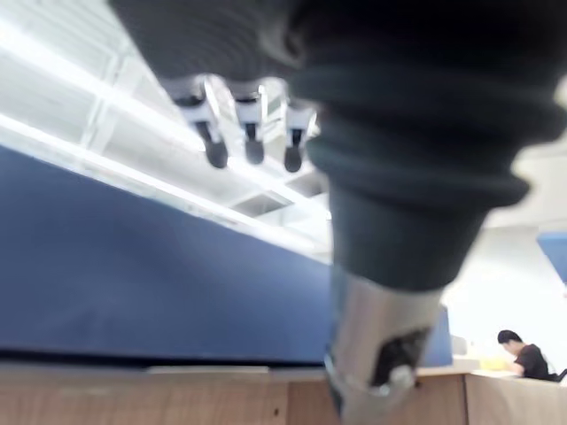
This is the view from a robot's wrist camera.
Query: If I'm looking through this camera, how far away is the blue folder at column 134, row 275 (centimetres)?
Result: Roughly 6.4 cm.
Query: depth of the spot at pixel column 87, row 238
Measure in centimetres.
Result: Roughly 5.9 cm from the viewpoint.
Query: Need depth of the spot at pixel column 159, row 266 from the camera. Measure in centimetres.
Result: I'd estimate 6.8 cm.
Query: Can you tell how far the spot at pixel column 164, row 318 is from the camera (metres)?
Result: I'd estimate 0.067 m.
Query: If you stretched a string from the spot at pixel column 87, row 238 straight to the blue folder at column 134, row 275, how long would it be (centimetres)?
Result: Roughly 1.3 cm.
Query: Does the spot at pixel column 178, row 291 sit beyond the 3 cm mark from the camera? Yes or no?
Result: Yes
